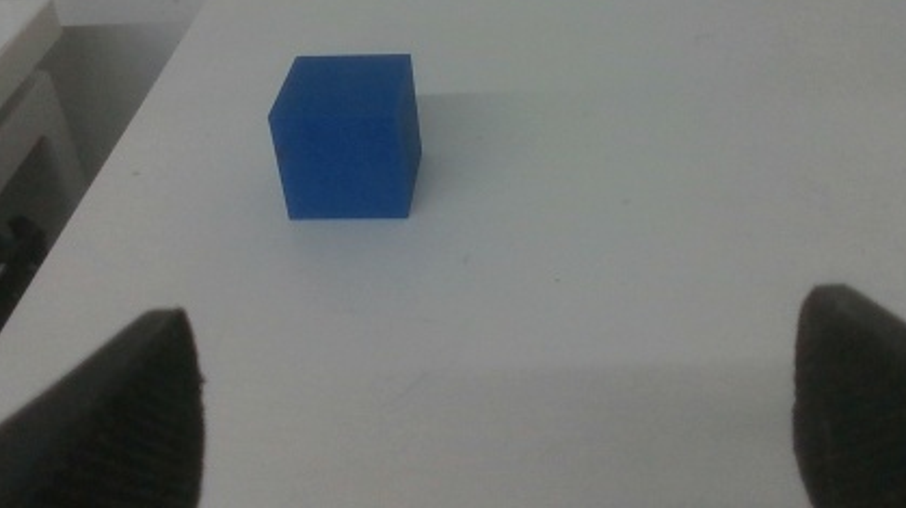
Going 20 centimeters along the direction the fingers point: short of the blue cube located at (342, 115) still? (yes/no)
yes

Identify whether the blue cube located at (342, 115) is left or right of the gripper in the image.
left

